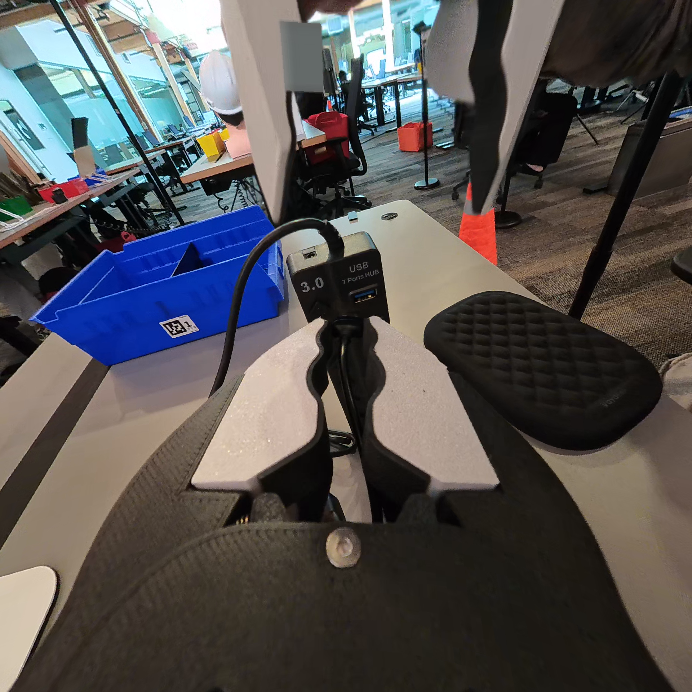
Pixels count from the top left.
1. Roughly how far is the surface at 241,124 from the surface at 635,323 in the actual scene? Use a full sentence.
Taking depth into account, the surface at 241,124 and the surface at 635,323 are 197.7 centimeters apart.
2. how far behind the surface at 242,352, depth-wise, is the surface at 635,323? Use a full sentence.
From the camera, the surface at 635,323 is more distant than the surface at 242,352 by 79.9 centimeters.
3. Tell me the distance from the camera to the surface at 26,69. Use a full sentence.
The surface at 26,69 is at a depth of 440.4 centimeters.
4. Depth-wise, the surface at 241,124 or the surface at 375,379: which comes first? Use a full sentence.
Comparing the surface at 241,124 with the surface at 375,379, the nearer to the camera is the surface at 375,379.
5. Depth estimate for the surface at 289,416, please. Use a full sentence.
Measured from the camera, the surface at 289,416 is 7.8 centimeters away.
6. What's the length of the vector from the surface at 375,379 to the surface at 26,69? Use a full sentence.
The vector from the surface at 375,379 to the surface at 26,69 has a length of 773.6 centimeters.
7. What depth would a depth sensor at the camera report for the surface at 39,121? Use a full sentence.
From where the picture was taken, the surface at 39,121 is about 454.7 centimeters away.
